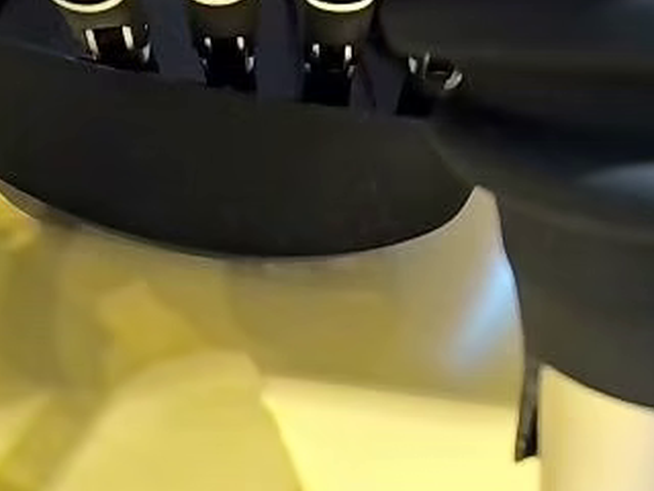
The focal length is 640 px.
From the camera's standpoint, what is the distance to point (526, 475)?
134 mm

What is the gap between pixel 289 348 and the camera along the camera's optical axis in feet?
0.477

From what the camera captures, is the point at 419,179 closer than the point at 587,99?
No

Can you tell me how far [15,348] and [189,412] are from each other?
0.037m

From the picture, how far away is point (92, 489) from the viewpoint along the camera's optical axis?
103 millimetres

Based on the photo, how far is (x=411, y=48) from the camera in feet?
0.217

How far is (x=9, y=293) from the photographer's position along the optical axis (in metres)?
0.133

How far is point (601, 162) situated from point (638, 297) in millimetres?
13

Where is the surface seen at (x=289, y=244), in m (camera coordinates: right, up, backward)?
(-0.009, 0.000, -0.155)

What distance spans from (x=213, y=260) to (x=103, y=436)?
61 millimetres

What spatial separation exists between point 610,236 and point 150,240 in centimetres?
12.5

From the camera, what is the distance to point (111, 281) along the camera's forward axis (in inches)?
5.75

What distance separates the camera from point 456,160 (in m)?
0.065

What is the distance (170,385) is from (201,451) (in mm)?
17

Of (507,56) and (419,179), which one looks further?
(419,179)

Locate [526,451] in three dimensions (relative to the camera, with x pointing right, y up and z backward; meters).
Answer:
(0.025, -0.026, -0.083)

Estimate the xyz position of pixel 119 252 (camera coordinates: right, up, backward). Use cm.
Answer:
(-5.2, -0.2, -15.5)

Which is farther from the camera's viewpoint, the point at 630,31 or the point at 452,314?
the point at 452,314

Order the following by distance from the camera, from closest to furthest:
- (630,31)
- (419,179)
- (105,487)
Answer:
(630,31), (105,487), (419,179)

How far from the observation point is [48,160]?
143mm

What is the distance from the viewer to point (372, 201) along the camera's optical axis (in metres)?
0.156

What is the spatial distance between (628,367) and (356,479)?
72 millimetres

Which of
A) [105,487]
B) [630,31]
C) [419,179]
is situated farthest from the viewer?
[419,179]
